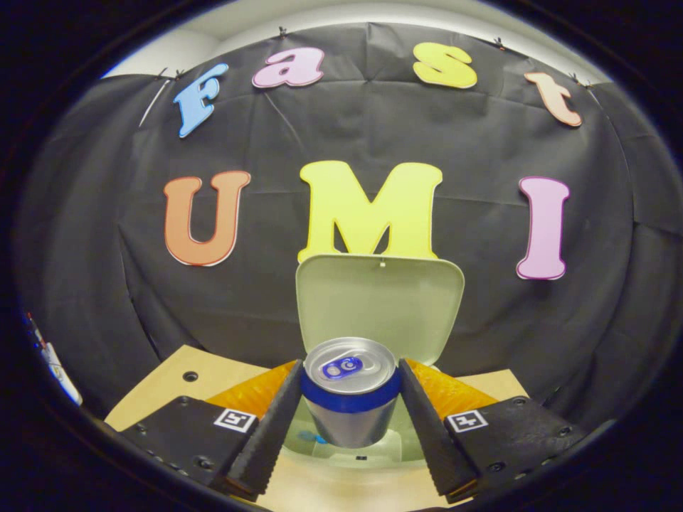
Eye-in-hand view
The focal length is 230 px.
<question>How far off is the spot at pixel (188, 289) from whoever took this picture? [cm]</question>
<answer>Approximately 58.9 cm.</answer>
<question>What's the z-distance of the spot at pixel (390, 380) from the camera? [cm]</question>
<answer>Maybe 11.2 cm.</answer>
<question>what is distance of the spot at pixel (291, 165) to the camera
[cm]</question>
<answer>It's about 52.9 cm away.</answer>
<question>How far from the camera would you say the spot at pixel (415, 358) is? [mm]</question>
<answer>Maybe 265 mm.</answer>
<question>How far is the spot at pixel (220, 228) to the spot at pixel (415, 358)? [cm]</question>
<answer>About 57.6 cm apart.</answer>
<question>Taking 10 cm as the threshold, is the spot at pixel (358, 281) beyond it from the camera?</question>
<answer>yes</answer>
